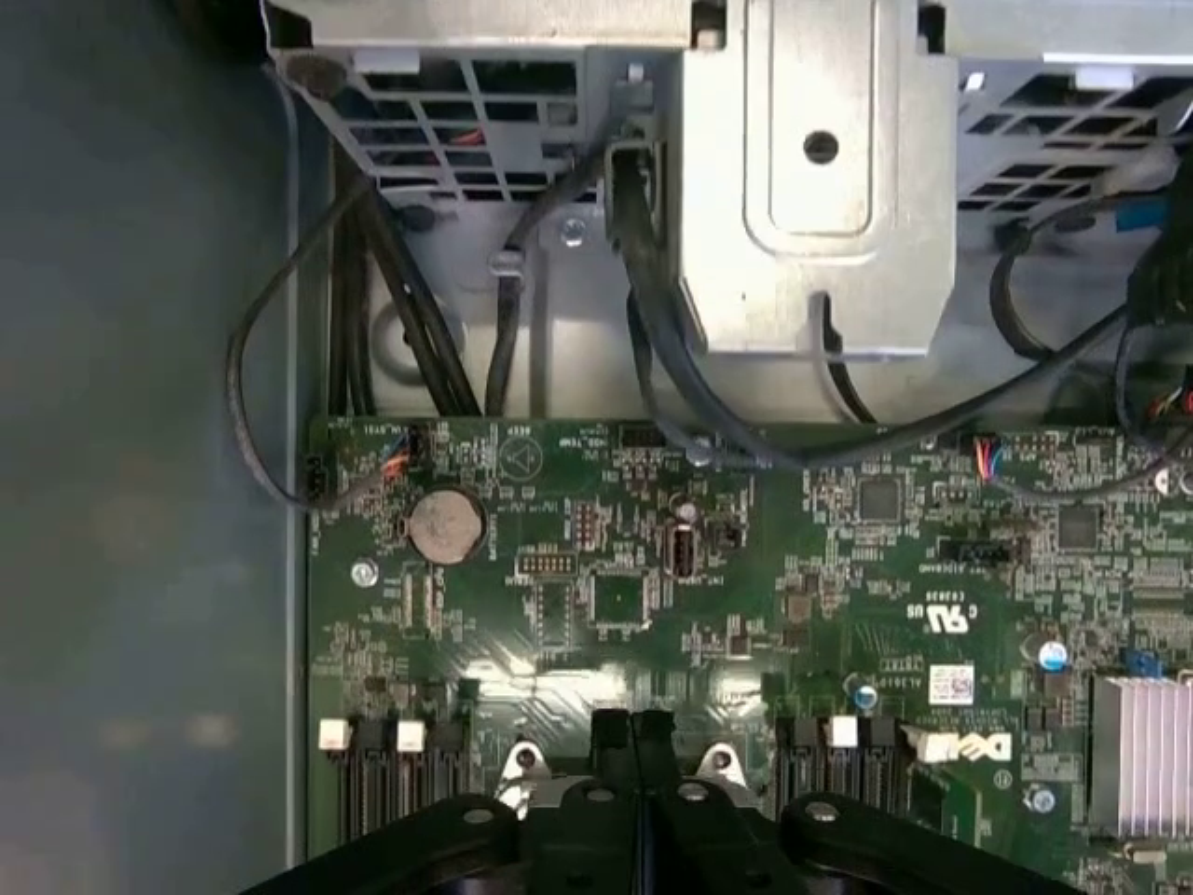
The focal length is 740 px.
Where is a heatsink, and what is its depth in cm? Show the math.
Location: (1141, 759)
Edge pixels: (1140, 679), (1140, 836)
Apparent size = 836 - 679 = 157 px
True size ≈ 4.4 cm
Depth = focal length * true size / apparent size = 740 * 4.4 / 157 = 20.7 cm
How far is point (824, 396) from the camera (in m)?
0.222
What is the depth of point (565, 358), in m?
0.223
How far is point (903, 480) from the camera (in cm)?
21.1
